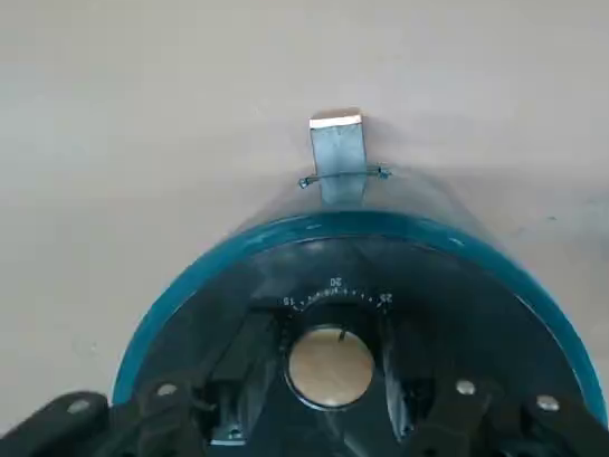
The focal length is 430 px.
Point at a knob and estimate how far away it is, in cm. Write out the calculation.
Position in the image: (332, 369)
Opposite edges: (292, 348), (368, 386)
Size in pixels = √((368 − 292)² + (386 − 348)²) = 85 px
True size ≈ 3.0 cm
Distance = focal length × true size ÷ size in pixels = 430 × 3.0 ÷ 85 = 15.2 cm
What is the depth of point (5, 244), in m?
0.456
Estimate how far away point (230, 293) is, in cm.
17.1
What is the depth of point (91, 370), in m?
0.467
